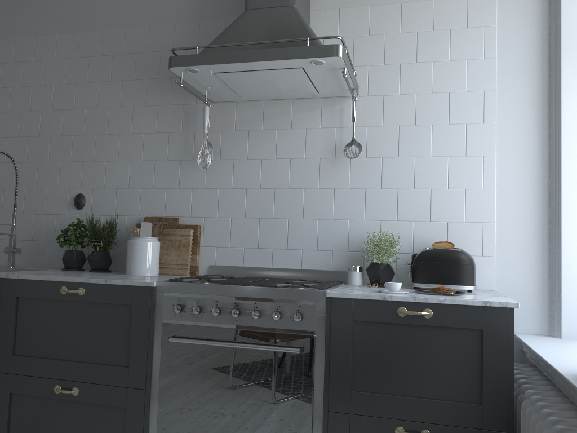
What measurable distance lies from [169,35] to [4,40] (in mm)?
1219

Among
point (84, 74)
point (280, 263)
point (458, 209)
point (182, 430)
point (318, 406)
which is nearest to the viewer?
point (318, 406)

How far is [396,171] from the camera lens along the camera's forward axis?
2614 millimetres

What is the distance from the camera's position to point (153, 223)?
2.91 metres

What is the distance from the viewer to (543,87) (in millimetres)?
2462

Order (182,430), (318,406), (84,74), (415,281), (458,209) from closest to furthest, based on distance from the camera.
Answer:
(318,406), (182,430), (415,281), (458,209), (84,74)

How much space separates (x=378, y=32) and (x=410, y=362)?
1723 millimetres

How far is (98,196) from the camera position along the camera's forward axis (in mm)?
3060

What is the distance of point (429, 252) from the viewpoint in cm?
234

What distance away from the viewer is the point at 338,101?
2.72 m

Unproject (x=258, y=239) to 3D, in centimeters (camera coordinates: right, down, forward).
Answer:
(-17, 13, 278)

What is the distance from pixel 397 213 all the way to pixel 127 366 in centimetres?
151

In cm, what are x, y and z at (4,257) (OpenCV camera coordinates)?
(-182, 26, 321)

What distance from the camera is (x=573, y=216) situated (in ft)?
7.57

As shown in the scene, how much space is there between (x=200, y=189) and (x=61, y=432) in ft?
4.59

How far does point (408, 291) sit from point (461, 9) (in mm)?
1495

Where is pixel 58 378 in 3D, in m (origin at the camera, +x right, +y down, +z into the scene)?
(-1.07, 0.75, 2.33)

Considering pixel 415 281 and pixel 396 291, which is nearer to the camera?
pixel 396 291

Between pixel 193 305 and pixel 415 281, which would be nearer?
pixel 193 305

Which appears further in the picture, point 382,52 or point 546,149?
point 382,52

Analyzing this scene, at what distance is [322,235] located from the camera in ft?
8.82

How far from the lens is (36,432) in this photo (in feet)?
7.72

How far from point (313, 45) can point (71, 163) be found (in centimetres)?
179
